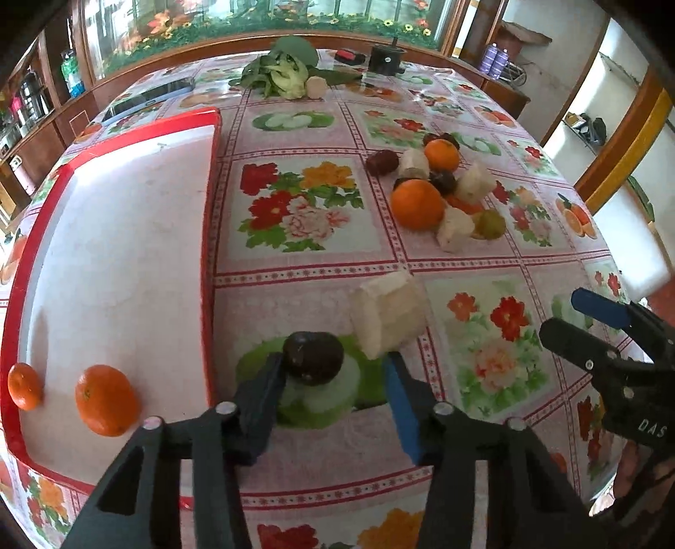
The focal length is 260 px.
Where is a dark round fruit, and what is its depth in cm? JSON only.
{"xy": [312, 355], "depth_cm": 10.9}
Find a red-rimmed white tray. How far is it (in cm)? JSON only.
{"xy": [111, 281], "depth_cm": 12.7}
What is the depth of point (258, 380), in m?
0.092
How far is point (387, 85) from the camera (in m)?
0.322
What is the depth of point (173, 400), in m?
0.106
